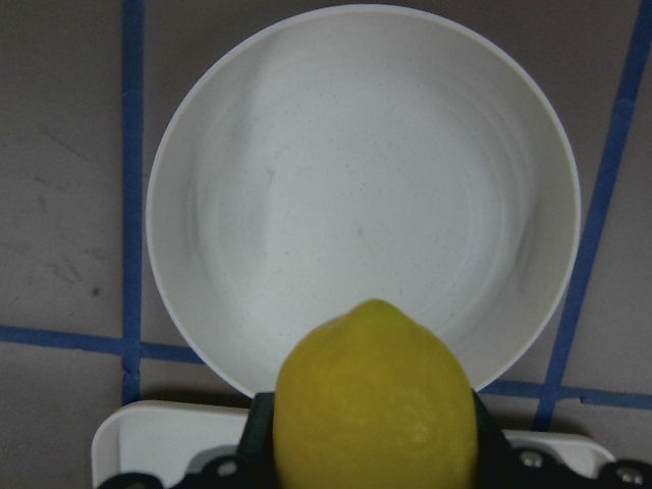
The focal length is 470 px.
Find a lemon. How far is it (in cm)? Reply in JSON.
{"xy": [374, 413], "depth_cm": 11.9}
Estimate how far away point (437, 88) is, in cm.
21.9
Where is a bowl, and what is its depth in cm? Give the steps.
Location: (365, 153)
Opposite edges: (147, 205), (579, 191)
Size in the image = √((579 - 147)² + (205 - 191)²) = 432 px
Real size ≈ 19.4 cm
Depth = focal length · real size / size in the image = 470 · 19.4 / 432 = 21.1 cm
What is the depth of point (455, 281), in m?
0.249
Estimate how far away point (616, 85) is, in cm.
22.5
